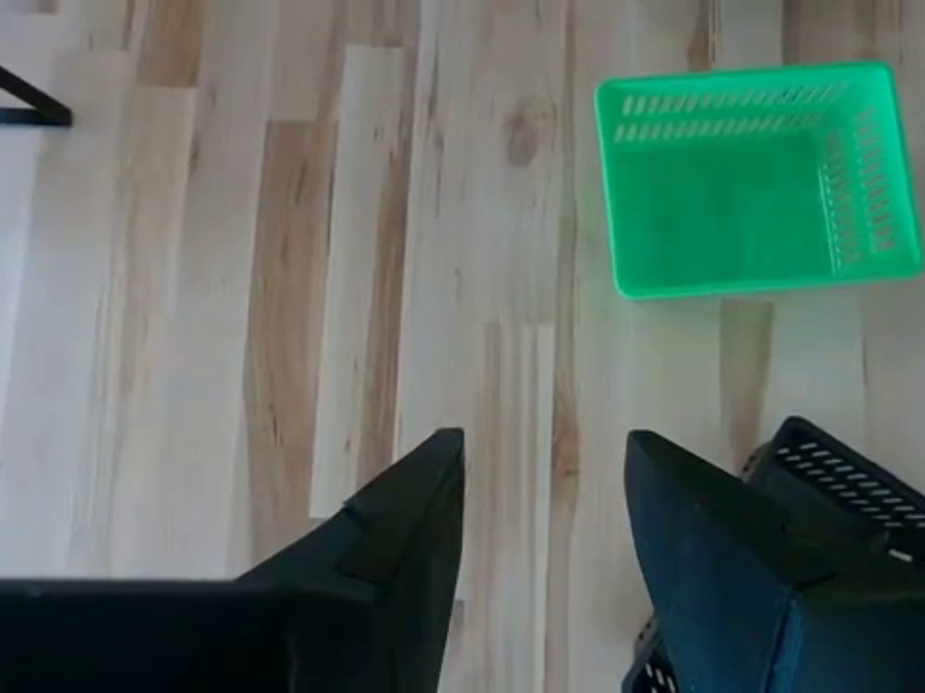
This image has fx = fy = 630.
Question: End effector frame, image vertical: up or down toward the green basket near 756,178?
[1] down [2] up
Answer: [2] up

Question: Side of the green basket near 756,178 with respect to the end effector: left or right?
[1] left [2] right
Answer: [2] right

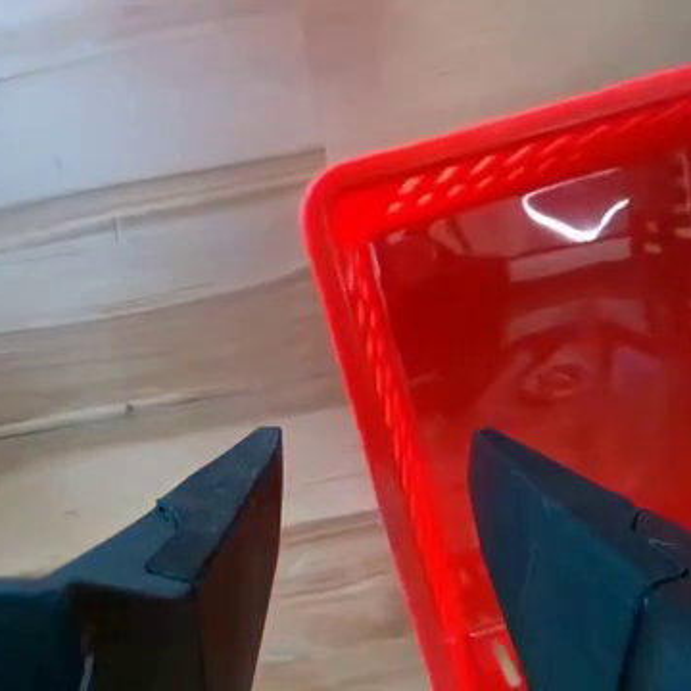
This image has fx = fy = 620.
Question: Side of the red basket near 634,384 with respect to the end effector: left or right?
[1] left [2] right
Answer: [2] right

